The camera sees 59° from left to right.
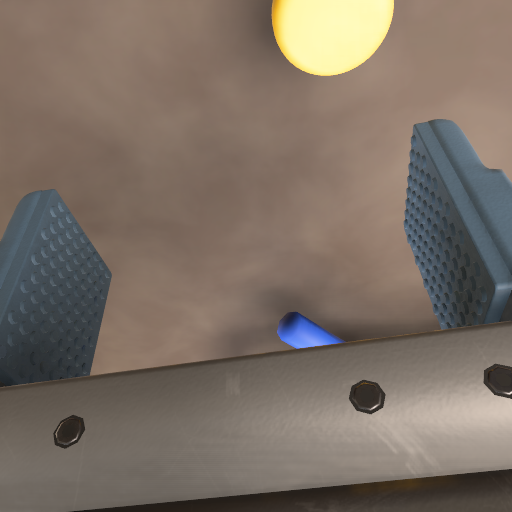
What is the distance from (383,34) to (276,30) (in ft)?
0.09

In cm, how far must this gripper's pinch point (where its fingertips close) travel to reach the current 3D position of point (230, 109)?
5.9

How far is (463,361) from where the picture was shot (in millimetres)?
62

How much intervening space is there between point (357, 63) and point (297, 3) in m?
0.02

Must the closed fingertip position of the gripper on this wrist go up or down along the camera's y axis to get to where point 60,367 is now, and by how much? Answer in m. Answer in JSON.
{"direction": "down", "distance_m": 0.041}

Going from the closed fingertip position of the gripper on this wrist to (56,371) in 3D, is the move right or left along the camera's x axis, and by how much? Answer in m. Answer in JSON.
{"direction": "left", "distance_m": 0.044}

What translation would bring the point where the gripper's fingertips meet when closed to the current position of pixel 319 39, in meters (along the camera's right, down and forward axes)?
(0.021, -0.044, -0.010)

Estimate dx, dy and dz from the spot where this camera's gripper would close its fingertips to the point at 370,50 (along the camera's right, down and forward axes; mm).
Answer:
(36, -43, -7)

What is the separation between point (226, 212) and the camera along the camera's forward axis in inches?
8.28

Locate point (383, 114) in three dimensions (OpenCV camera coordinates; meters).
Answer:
(0.050, -0.055, 0.176)

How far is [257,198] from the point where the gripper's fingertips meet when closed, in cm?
7.5

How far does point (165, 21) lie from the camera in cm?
14.7

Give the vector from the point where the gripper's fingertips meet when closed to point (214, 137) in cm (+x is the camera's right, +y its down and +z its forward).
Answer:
(-1.2, -3.4, 5.0)

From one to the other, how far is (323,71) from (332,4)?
0.058ft

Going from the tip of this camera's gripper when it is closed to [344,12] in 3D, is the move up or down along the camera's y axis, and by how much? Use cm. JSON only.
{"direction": "up", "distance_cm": 4.9}

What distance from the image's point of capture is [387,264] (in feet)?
0.80

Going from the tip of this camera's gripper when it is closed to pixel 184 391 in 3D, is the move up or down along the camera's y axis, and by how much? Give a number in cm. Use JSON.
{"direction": "down", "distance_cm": 3.4}

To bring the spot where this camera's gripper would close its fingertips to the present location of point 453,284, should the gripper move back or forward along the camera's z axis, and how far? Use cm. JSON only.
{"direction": "back", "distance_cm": 3.1}

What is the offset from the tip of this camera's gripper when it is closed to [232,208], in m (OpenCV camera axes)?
(-0.007, -0.008, 0.078)

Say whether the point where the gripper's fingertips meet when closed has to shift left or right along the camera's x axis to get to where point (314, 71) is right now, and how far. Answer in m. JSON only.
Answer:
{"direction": "right", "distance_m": 0.021}
